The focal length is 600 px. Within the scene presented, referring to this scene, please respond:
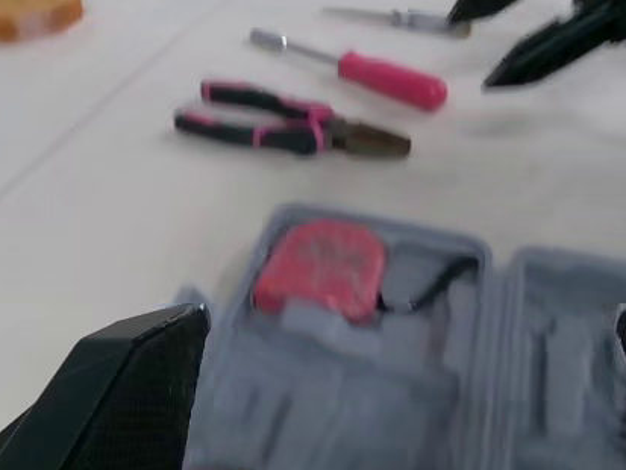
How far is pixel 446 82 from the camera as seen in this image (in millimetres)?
452

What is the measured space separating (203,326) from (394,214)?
0.26 metres

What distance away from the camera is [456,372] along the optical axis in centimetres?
25.8

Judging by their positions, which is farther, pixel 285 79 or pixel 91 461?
pixel 285 79

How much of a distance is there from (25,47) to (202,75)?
0.508 ft

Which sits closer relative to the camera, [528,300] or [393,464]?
[393,464]

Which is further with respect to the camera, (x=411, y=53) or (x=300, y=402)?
(x=411, y=53)

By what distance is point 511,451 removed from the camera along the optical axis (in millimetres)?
229

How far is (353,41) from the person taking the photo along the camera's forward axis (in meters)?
0.49

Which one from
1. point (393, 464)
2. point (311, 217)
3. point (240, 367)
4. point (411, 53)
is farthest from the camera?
point (411, 53)

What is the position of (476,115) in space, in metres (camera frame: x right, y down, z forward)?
(0.116, -0.084, 0.421)

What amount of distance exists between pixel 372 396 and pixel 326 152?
186 mm

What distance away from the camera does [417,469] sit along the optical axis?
230 millimetres

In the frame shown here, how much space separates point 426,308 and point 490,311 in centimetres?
3.1

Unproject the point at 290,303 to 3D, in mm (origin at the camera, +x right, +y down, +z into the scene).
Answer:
(-11, 33, 287)

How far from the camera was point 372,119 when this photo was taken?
42.0 cm

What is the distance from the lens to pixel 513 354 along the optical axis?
0.841 feet

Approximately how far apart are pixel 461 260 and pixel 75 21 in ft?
1.28

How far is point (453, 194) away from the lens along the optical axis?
0.36 m

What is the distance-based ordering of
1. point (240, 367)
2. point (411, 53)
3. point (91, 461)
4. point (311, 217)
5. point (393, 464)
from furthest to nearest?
1. point (411, 53)
2. point (311, 217)
3. point (240, 367)
4. point (393, 464)
5. point (91, 461)

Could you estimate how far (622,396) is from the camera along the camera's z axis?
24.7cm

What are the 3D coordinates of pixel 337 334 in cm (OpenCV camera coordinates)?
(1.1, 4.6, 27.8)

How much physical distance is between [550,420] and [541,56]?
20.1cm
